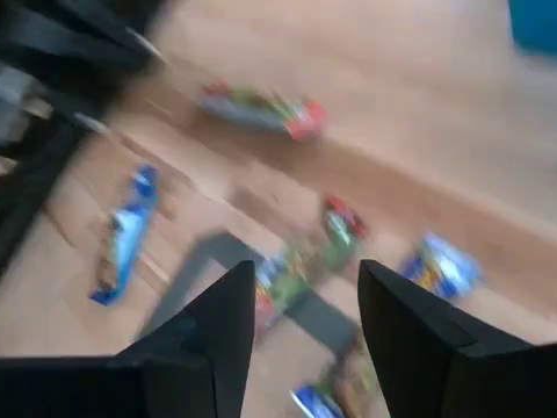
point (111, 211) distance from lens - 38.9 cm
point (346, 89) depth (from camera) - 30.6 cm
depth to point (353, 275) - 26.3 cm
point (370, 393) z-depth - 22.4 cm
point (449, 64) distance to camera - 27.3 cm
